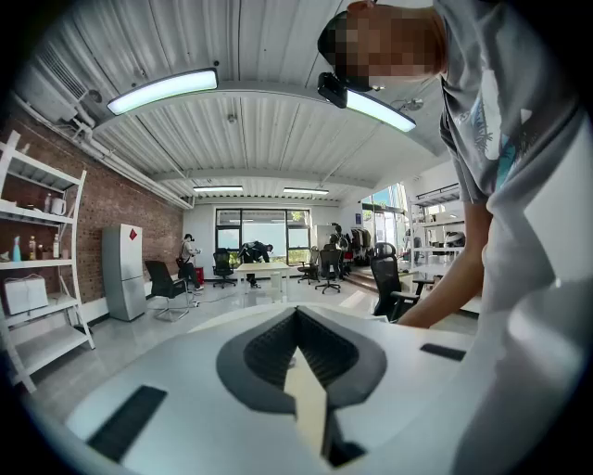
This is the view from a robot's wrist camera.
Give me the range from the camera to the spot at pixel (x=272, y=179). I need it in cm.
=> Its depth is about 321.3 centimeters.
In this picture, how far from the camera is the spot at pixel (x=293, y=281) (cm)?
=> Around 472.7 centimeters.
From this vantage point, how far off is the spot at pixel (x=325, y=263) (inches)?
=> It's 138.7 inches away.
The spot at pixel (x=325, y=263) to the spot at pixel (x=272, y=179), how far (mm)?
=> That's roughly 2472 millimeters.
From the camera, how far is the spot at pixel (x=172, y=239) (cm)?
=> 382.2 centimeters.
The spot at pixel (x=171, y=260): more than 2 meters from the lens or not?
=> Yes
